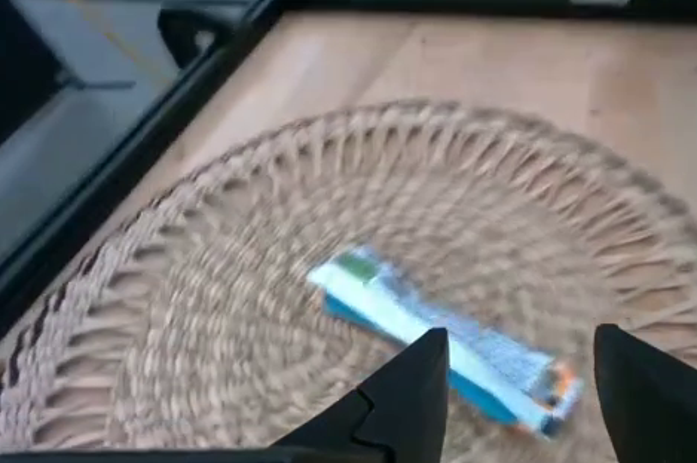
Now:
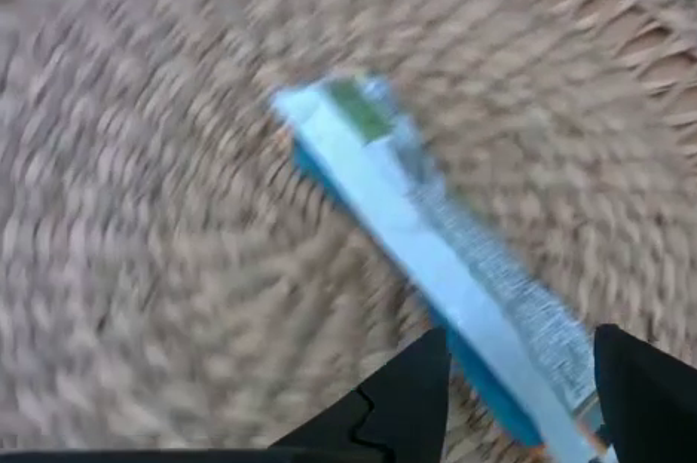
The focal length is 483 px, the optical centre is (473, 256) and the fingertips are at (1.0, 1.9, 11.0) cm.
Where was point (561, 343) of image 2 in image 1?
[511, 357]
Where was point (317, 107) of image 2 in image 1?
[332, 273]
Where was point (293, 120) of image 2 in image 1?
[321, 284]
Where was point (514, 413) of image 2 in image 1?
[492, 405]
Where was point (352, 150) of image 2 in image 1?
[359, 290]
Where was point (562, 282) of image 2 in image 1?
[513, 329]
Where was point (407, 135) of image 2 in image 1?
[388, 271]
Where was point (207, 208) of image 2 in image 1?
[283, 354]
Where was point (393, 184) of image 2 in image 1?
[387, 300]
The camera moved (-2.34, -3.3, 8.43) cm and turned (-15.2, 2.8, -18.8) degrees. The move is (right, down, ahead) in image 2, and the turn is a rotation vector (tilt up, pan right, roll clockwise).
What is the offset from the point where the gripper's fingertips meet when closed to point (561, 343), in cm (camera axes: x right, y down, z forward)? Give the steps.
In image 1: (511, 357)
Lens distortion: small
Corrected for the turn = (511, 357) rotated by (15.2, -2.8, 18.8) degrees = (474, 232)
Parallax in y = 232 - 343 = -111 px
Pixels from centre = 232 - 256 = -24 px
Depth = (focal length · move down - pixels from centre · move ahead) / parallax = (483 · (-3.3) - (-24) · 8.43) / (-111) = (-1593.9 - (-202.32)) / (-111) = -1391.58 / (-111) = 12.5 cm
Right of the camera = (x - centre x) · depth / focal length = (561 - 473) · 12.5 / 483 = 2.3 cm
Down from the camera = (y - centre y) · depth / focal length = (343 - 256) · 12.5 / 483 = 2.3 cm
Offset = (right, down, depth) - fingertips = (2.3, 2.3, 12.5) - (1.0, 1.9, 11.0) = (1.3, 0.4, 1.5) cm
Between the fingers? maybe
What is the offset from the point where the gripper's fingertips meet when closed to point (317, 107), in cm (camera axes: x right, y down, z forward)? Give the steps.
In image 1: (332, 273)
Lens distortion: small, but there's too little parallax to triangulate reliably
Depth by eye ≈ 13.8 cm
Right of the camera = (x - centre x) · depth / focal length = (317 - 473) · 13.8 / 483 = -4.5 cm
Down from the camera = (y - centre y) · depth / focal length = (107 - 256) · 13.8 / 483 = -4.3 cm
Offset = (right, down, depth) - fingertips = (-4.5, -4.3, 13.8) - (1.0, 1.9, 11.0) = (-5.5, -6.2, 2.8) cm
Between the fingers? no
